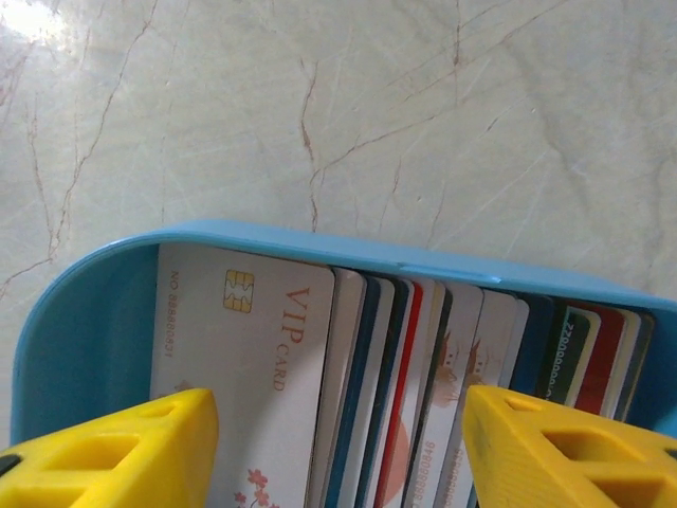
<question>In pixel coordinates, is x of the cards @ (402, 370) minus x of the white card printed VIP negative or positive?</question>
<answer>Positive.</answer>
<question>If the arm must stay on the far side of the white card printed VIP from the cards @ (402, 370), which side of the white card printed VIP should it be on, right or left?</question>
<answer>Left.</answer>
